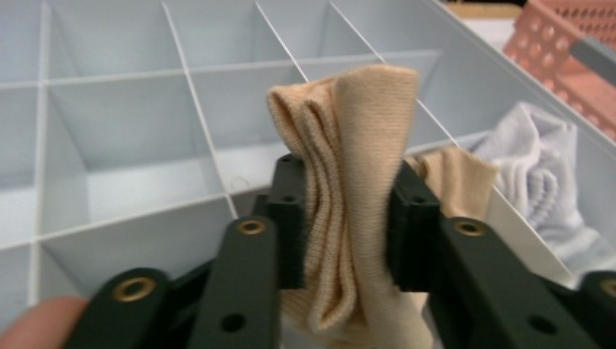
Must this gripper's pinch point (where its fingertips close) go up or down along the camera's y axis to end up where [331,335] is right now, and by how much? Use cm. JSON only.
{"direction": "down", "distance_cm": 4.6}

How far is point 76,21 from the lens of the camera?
0.614 ft

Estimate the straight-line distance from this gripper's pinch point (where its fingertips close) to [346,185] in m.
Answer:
0.024

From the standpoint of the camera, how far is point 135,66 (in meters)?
0.216

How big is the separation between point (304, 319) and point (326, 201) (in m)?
0.035

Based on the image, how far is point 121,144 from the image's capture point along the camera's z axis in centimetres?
17.6

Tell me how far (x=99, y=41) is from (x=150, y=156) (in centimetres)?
8.1

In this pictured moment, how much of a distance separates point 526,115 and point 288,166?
15.3 cm

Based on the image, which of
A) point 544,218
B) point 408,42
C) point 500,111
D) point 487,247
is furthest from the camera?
point 408,42

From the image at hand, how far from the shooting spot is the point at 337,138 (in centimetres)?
9.0

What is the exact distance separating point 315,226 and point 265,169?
0.119m

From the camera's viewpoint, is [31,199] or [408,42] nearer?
[31,199]

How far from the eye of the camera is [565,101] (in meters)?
0.262

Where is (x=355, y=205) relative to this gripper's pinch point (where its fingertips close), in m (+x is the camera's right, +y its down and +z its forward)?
(0.003, 0.007, -0.025)

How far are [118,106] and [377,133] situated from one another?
140 mm

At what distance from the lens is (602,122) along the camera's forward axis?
0.796 ft

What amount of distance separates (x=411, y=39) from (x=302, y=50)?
0.090 meters

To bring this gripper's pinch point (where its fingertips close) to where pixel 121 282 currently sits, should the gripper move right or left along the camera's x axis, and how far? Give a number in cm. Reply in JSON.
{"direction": "left", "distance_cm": 4.5}

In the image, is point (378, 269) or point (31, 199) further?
point (31, 199)

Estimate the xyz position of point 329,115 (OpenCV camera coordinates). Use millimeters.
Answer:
(6, -17, 89)

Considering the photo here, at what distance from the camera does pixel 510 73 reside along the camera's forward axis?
0.195 metres

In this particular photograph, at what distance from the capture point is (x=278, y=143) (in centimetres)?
22.0

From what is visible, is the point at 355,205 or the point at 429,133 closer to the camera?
the point at 355,205

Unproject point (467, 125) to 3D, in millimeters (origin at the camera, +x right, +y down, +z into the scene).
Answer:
(115, -35, 227)

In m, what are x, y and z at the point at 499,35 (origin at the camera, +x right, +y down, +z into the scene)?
(0.254, -0.185, 0.416)

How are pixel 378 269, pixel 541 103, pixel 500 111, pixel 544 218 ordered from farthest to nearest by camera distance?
pixel 500 111
pixel 541 103
pixel 544 218
pixel 378 269

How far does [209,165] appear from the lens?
0.147 m
